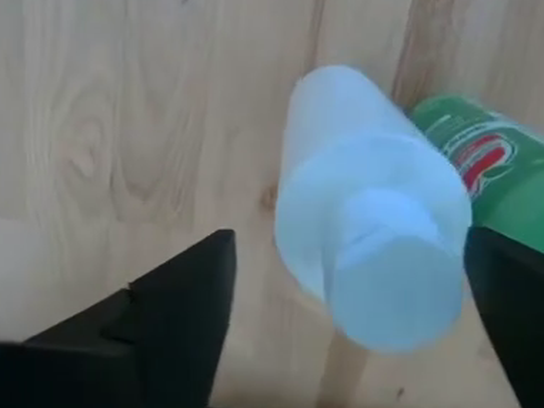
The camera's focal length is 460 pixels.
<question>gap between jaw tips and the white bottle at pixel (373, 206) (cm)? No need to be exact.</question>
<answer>1 centimetre</answer>
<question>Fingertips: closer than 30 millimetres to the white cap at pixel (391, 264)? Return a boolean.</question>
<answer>True</answer>
